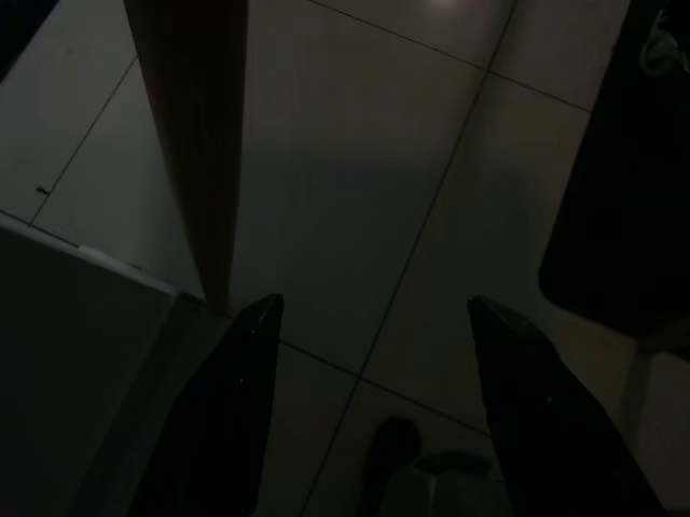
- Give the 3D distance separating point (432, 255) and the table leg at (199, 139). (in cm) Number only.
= 53
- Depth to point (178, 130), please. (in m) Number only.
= 0.23
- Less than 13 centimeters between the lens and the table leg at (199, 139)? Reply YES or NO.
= NO
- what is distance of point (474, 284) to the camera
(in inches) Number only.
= 28
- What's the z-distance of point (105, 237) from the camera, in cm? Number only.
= 70
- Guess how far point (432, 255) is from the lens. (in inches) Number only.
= 28
